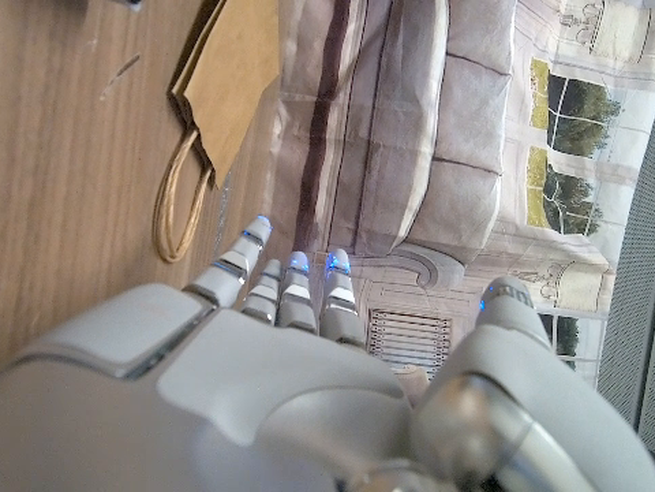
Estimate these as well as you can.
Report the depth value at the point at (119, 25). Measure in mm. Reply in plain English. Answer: It's roughly 143 millimetres from the lens.
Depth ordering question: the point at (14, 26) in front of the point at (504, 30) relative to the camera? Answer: Yes.
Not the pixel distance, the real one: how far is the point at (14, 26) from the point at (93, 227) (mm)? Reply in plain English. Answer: I get 74 millimetres.
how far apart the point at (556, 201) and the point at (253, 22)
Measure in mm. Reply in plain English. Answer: It's about 691 millimetres.
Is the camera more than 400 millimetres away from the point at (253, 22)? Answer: No.
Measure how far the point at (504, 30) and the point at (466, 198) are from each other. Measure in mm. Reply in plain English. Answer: Close to 314 millimetres.
